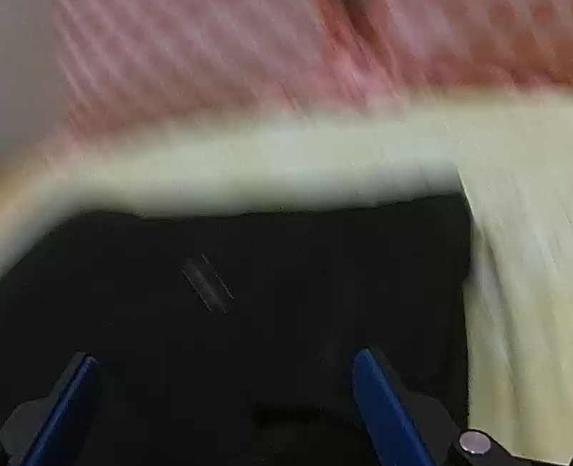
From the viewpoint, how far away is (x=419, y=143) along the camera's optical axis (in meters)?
0.32

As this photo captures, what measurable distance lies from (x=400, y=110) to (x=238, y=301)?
0.26 m

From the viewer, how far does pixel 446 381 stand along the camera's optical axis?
0.14 m

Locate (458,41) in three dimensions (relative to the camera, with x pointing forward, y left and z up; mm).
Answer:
(380, -172, 183)

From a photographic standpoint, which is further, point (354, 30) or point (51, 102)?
point (51, 102)

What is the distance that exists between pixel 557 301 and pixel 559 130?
18.6 centimetres

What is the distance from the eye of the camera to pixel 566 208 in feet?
0.70

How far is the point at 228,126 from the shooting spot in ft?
1.55

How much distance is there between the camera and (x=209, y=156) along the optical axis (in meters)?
0.41

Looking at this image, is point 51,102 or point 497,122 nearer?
point 497,122

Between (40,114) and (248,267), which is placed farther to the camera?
(40,114)

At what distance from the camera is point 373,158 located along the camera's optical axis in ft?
1.05

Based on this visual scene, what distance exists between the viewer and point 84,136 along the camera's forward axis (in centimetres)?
59.9

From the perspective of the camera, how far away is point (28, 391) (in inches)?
6.93

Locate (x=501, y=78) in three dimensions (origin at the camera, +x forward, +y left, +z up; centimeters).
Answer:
(37.6, -21.2, 14.8)

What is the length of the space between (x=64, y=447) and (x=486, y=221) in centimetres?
21.9

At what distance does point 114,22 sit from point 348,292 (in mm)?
493

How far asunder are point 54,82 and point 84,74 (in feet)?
0.81

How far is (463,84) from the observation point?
0.39m

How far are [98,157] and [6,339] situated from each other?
1.209ft

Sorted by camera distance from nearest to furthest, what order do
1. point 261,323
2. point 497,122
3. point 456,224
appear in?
point 261,323 → point 456,224 → point 497,122

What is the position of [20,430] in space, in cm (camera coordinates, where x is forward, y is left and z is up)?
(7.3, 5.4, -4.1)

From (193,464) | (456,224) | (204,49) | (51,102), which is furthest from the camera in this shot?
(51,102)
